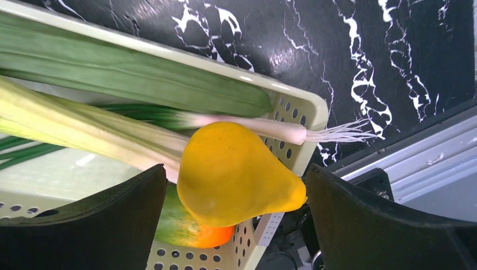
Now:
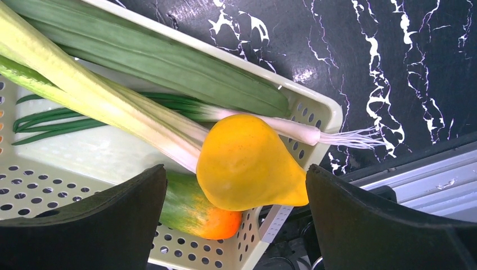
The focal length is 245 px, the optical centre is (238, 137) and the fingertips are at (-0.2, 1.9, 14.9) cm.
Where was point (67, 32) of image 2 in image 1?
[4, 53]
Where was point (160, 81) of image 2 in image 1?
[124, 94]
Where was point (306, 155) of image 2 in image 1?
[294, 154]
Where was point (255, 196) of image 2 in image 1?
[243, 209]
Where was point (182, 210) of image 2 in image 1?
[171, 224]
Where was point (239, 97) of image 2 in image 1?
[216, 100]
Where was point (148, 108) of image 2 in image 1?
[117, 124]
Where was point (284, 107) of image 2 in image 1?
[265, 104]
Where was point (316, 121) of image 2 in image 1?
[301, 116]
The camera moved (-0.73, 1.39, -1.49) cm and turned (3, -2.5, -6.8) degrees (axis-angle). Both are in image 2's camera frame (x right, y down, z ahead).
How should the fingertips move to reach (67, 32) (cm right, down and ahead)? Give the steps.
Match in image 1: (4, 53)
Lens distortion: small
Corrected for the turn = (4, 53) rotated by (-3, 2.5, 6.8) degrees = (38, 45)
Disparity in x = 38 - 67 = -29 px
Pixels from centre = 38 - 238 = -200 px
Depth = (focal length * move right - pixels from centre * move ahead) / disparity = (245 * (-0.73) - (-200) * (-1.49)) / (-29) = (-178.85 - 298) / (-29) = -476.85 / (-29) = 16.4 cm
Right of the camera ≈ -11.6 cm
Down from the camera ≈ -7.1 cm
From the fingertips = (right, down, depth) - fingertips = (-11.6, -7.1, 16.4) - (-0.2, 1.9, 14.9) = (-11.4, -9.0, 1.5) cm
Between the fingers? no
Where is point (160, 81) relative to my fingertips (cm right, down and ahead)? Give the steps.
Match in image 1: (124, 94)
Lens distortion: small
Corrected for the turn = (124, 94) rotated by (-3, 2.5, 6.8) degrees = (143, 96)
Disparity in x = 143 - 160 = -17 px
Pixels from centre = 143 - 238 = -95 px
Depth = (focal length * move right - pixels from centre * move ahead) / disparity = (245 * (-0.73) - (-95) * (-1.49)) / (-17) = (-178.85 - 141.55) / (-17) = -320.4 / (-17) = 18.8 cm
Right of the camera = (x - centre x) * depth / focal length = (160 - 238) * 18.8 / 245 = -6.0 cm
Down from the camera = (y - centre y) * depth / focal length = (81 - 137) * 18.8 / 245 = -4.3 cm
From the fingertips = (right, down, depth) - fingertips = (-6.0, -4.3, 18.8) - (-0.2, 1.9, 14.9) = (-5.8, -6.2, 3.9) cm
Between the fingers? no
